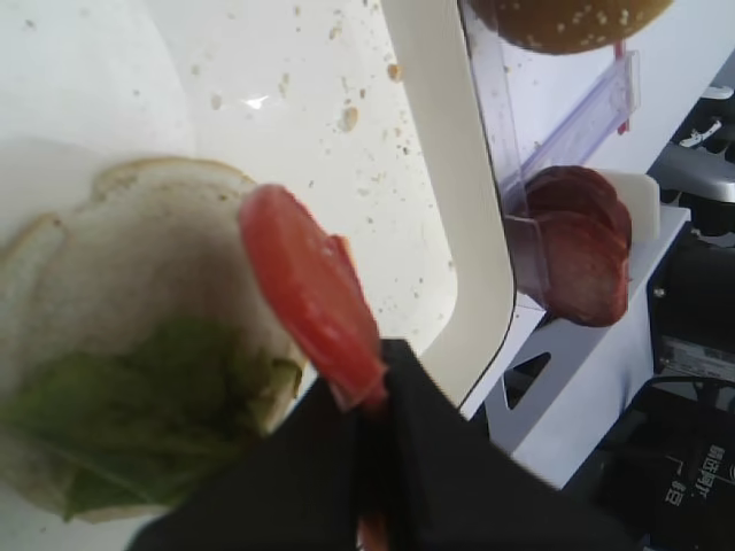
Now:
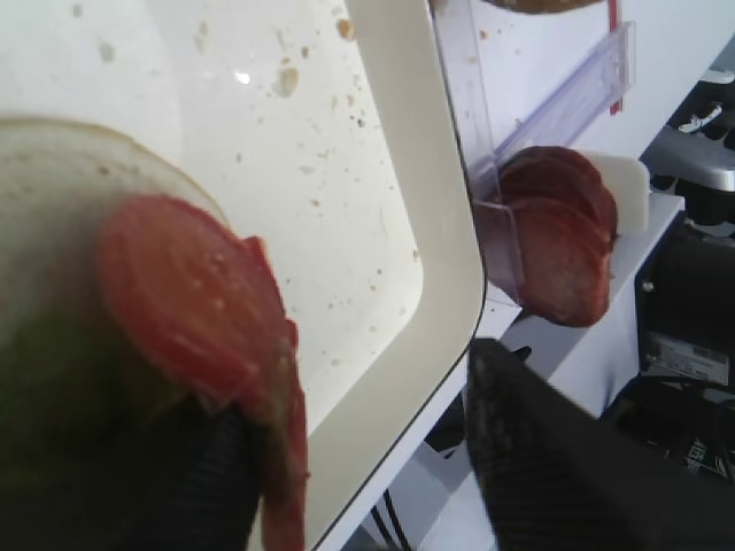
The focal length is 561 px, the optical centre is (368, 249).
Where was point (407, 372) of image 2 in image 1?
[447, 371]
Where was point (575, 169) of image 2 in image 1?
[593, 185]
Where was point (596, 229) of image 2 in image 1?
[614, 237]
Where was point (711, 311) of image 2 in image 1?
[720, 315]
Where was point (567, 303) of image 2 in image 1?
[590, 305]
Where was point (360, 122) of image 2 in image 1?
[405, 150]
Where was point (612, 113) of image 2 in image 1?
[620, 133]
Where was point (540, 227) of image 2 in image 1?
[563, 238]
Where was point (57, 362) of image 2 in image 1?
[190, 351]
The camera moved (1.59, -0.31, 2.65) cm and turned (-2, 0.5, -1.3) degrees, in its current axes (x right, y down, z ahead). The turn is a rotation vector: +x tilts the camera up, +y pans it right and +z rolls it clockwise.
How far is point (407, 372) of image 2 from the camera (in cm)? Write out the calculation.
Same point in image 1: (447, 371)
Lens distortion: small
With the camera's turn undone = (447, 371) rotated by (2, -0.5, 1.3) degrees = (439, 352)
Shift in x = 439 - 407 = 32 px
Pixels from centre = 439 - 368 = 71 px
Depth = (focal length · move right - pixels from centre · move ahead) / shift = (561 · 1.59 - 71 · 2.65) / 32 = (891.99 - 188.15) / 32 = 703.84 / 32 = 22.0 cm
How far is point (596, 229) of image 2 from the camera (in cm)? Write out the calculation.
Same point in image 1: (614, 237)
Lens distortion: small
With the camera's turn undone = (614, 237) rotated by (2, -0.5, 1.3) degrees = (609, 223)
Shift in x = 609 - 596 = 13 px
Pixels from centre = 609 - 368 = 241 px
Depth = (focal length · move right - pixels from centre · move ahead) / shift = (561 · 1.59 - 241 · 2.65) / 13 = (891.99 - 638.65) / 13 = 253.34 / 13 = 19.5 cm
